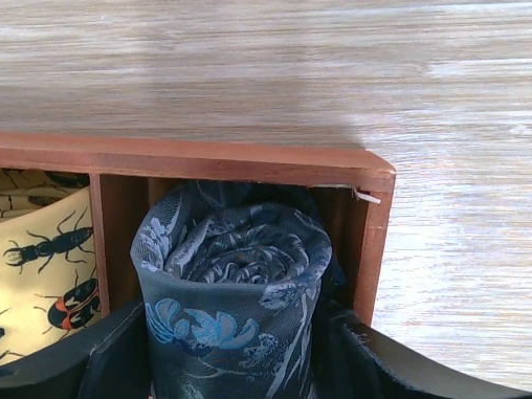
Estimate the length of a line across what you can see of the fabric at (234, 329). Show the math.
Physical size ≈ 4.3 cm
Edges: (148, 322), (310, 336)
Size in the image = √((310 − 148)² + (336 − 322)²) = 163 px
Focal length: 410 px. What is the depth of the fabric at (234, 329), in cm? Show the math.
Depth = focal length × physical size ÷ size in the image = 410 × 4.3 ÷ 163 = 10.8 cm
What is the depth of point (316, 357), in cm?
12.9
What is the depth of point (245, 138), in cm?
16.0
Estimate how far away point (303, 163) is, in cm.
11.2
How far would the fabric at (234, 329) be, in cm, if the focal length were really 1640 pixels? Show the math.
Depth = focal length × physical size ÷ size in the image = 1640 × 4.3 ÷ 163 = 43.3 cm
